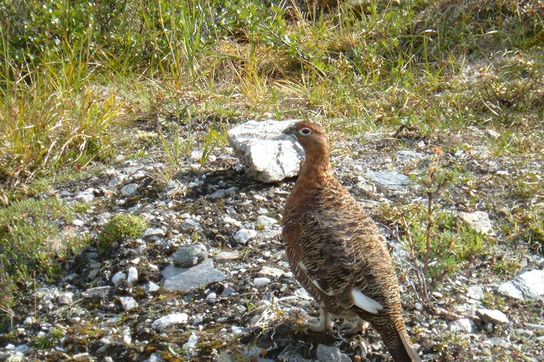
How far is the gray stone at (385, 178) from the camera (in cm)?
526.2
